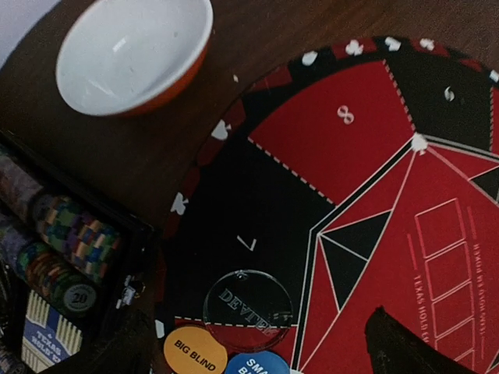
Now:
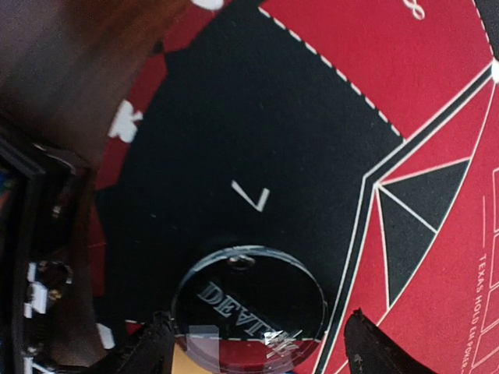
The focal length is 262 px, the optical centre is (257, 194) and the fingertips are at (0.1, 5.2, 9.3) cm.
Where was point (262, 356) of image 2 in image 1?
[256, 337]
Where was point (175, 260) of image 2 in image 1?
[206, 278]
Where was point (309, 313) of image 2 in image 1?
[282, 308]
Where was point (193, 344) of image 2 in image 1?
[216, 328]
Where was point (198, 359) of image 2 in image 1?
[218, 336]
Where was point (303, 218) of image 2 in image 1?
[276, 254]
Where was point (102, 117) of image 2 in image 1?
[166, 200]
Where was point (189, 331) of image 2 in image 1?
[214, 320]
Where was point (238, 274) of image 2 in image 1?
[240, 283]
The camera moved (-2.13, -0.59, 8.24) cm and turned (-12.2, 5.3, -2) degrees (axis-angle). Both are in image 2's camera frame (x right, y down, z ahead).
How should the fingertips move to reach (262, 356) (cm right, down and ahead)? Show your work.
Match in image 1: (256, 337)
Lens distortion: noticeable, but triangulation still works here
With the camera's turn undone = (256, 337) rotated by (12.2, -5.3, 2) degrees = (229, 271)
Parallax in y = 271 − 356 = -85 px
Pixels from centre = 271 − 194 = 77 px
Depth = (focal length × move down − pixels from centre × move ahead) / parallax = (262 × (-0.59) − 77 × 8.24) / (-85) = (-154.58 − 634.48) / (-85) = -789.06 / (-85) = 9.3 cm
Right of the camera ≈ 0.2 cm
Down from the camera ≈ 6.6 cm
Offset = (right, down, depth) − fingertips = (0.2, 6.6, 9.3) − (0.1, 5.2, 9.3) = (0.1, 1.4, 0.0) cm
Would the fingertips close on that exact spot? maybe
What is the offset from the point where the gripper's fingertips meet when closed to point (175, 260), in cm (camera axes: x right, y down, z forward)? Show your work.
Match in image 1: (206, 278)
Lens distortion: small
With the camera's turn undone = (206, 278) rotated by (12.2, -5.3, 2) degrees = (181, 219)
Parallax in y = 219 − 260 = -41 px
Pixels from centre = 219 − 194 = 25 px
Depth = (focal length × move down − pixels from centre × move ahead) / parallax = (262 × (-0.59) − 25 × 8.24) / (-41) = (-154.58 − 206) / (-41) = -360.58 / (-41) = 8.8 cm
Right of the camera ≈ -2.9 cm
Down from the camera ≈ 2.3 cm
Offset = (right, down, depth) − fingertips = (-2.9, 2.3, 8.8) − (0.1, 5.2, 9.3) = (-3.0, -2.9, -0.5) cm
Would the fingertips close on that exact spot? no
